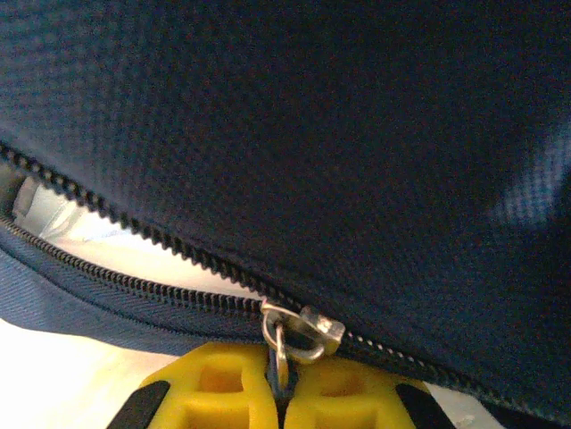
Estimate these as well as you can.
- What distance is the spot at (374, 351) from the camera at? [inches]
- Maybe 2.6 inches.
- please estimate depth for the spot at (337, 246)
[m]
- 0.064 metres, roughly.
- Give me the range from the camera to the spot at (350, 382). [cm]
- It's about 6.9 centimetres away.
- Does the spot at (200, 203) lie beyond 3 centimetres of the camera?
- Yes
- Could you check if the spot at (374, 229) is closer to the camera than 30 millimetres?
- No
